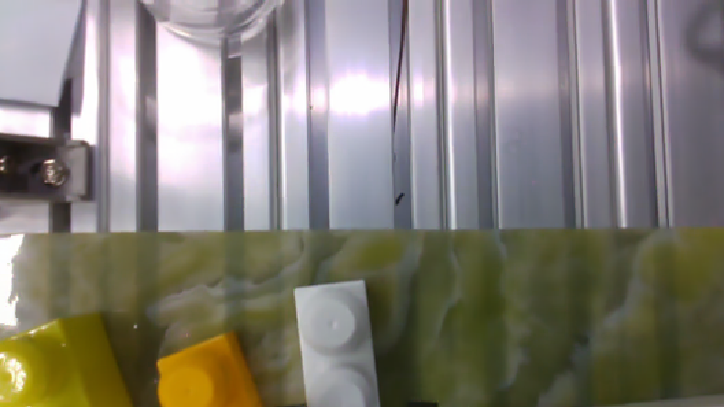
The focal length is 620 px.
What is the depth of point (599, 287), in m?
0.286
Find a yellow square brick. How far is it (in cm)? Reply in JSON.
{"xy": [34, 403], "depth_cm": 23.3}
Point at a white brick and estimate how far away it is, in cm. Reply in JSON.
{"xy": [339, 352], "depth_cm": 25.2}
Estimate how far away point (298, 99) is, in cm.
29.1
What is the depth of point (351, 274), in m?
0.285
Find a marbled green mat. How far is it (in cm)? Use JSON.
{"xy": [582, 322], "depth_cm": 28.5}
